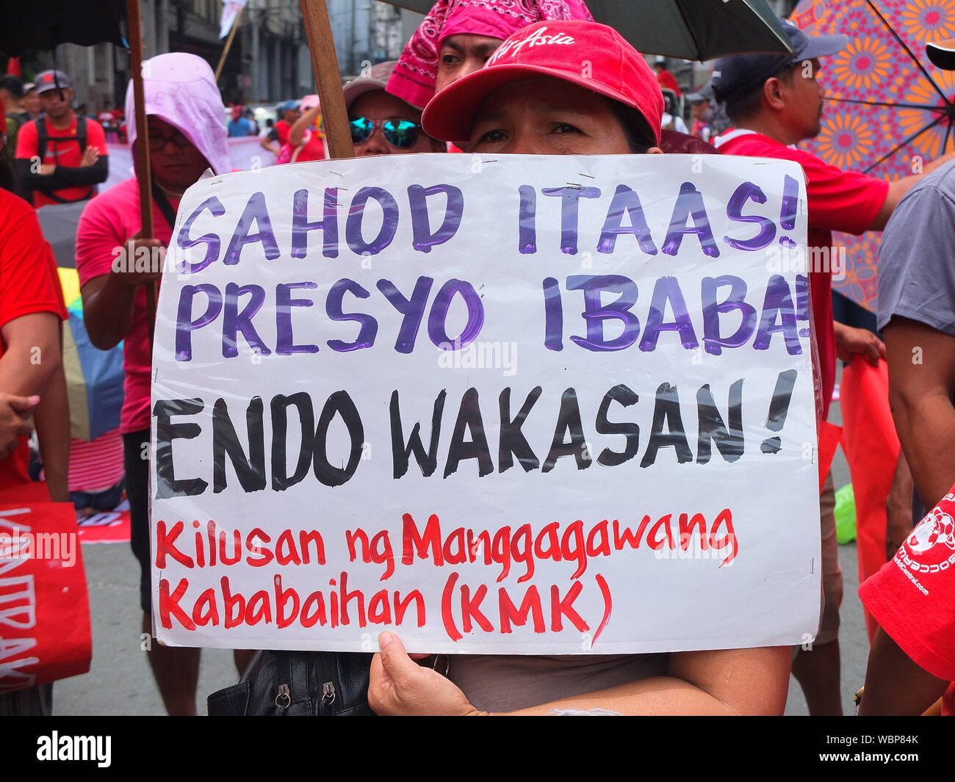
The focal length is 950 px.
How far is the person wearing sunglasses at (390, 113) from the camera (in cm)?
280.5
